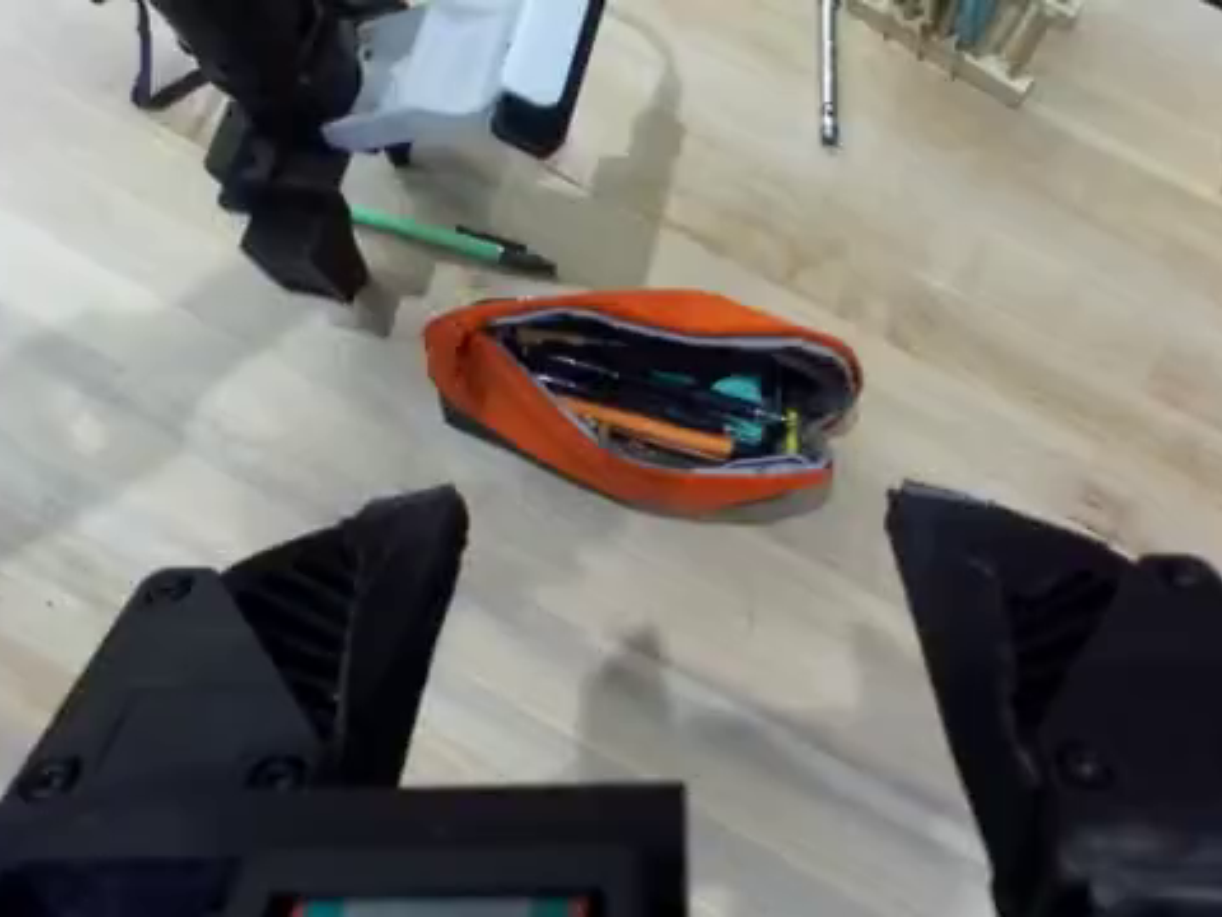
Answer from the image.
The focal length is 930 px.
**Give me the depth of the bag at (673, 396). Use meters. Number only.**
0.505

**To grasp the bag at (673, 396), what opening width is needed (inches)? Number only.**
4.4

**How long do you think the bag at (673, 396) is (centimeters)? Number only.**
21.9

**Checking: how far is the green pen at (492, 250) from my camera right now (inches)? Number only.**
21.5

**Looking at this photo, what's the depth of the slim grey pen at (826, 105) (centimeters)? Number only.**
57.6

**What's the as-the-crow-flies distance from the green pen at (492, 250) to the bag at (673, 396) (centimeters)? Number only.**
14.3

